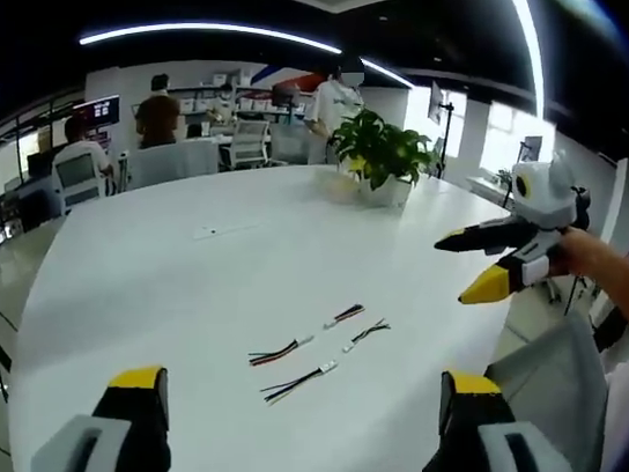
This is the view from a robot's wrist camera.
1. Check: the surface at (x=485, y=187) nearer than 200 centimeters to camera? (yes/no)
No
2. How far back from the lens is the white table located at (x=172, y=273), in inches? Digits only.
15.4
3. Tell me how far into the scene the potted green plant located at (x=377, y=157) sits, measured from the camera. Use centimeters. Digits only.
74.4
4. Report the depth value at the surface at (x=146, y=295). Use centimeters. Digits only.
32.8
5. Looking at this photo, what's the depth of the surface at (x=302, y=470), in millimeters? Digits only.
149
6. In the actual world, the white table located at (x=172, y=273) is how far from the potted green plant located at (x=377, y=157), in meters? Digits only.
0.662
